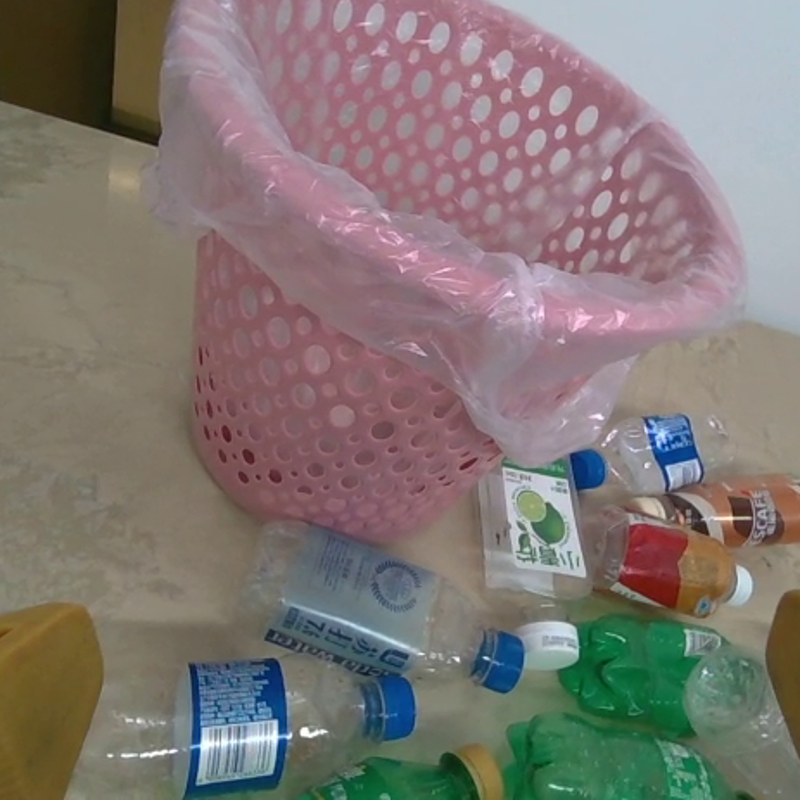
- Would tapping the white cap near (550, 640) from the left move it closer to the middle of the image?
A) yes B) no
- B
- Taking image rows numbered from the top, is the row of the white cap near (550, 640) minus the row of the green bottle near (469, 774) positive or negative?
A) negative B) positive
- A
